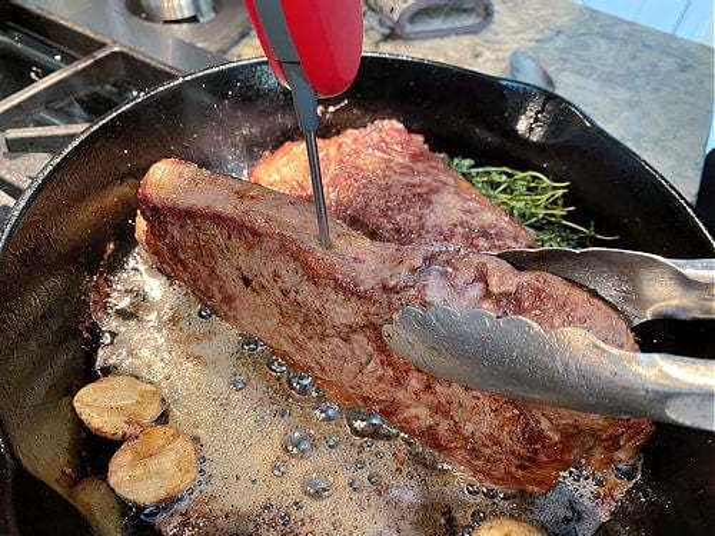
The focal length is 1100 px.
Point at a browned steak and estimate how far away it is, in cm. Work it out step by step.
Position in the image: (352, 310)
Edge pixels: (137, 195), (635, 452)
Size in the image = √((635 − 137)² + (452 − 195)²) = 560 px
Physical size ≈ 19.5 cm
Distance = focal length × physical size / size in the image = 1100 × 19.5 / 560 = 38.3 cm
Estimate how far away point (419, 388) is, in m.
0.38
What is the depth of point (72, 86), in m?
0.49
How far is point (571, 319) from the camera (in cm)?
35.3
